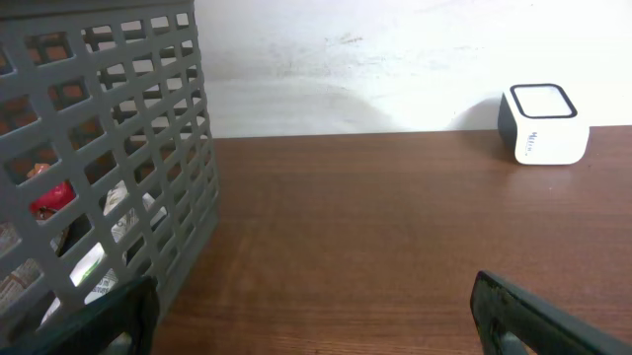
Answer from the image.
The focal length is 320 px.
Specify the displacement of the fingertips to the grey basket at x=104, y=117, resolved along the gripper's left-right, up-down and forward-back axes. Use cm. Just the number. Count right and up and forward as positive.
=> -13.0, 2.0, 12.0
